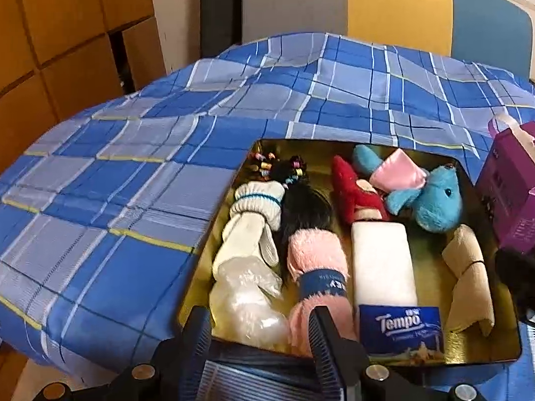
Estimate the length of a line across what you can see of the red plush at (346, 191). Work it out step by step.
Physical span ≈ 4.3 cm
Edges: (333, 196), (370, 185)
Span in the image = √((370 − 333)² + (196 − 185)²) = 39 px
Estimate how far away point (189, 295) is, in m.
0.233
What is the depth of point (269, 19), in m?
0.897
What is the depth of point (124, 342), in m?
0.257
